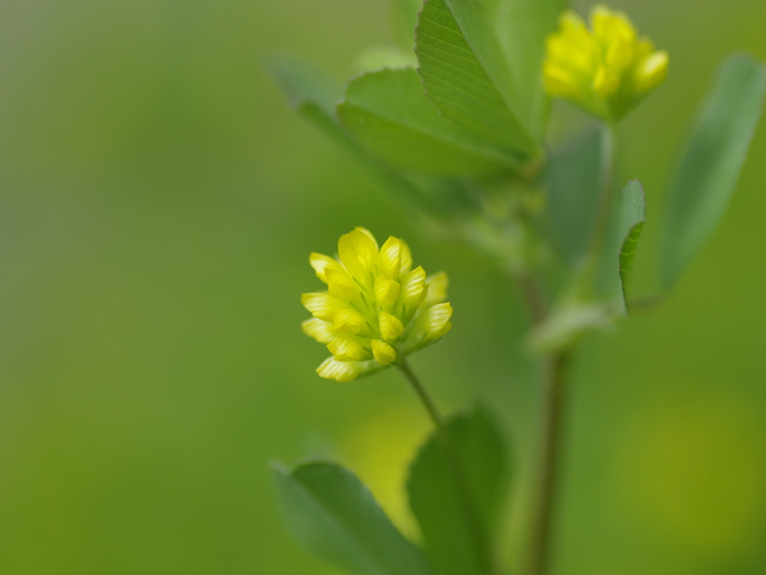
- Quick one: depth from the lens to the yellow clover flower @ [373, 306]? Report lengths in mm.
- 54 mm
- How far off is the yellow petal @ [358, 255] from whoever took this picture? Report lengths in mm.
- 54 mm
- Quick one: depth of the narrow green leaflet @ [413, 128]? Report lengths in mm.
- 61 mm
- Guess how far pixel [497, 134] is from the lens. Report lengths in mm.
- 61 mm
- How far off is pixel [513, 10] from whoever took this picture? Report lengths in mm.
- 63 mm
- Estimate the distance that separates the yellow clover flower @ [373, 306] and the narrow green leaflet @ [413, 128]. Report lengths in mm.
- 12 mm
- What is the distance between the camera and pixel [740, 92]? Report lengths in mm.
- 66 mm
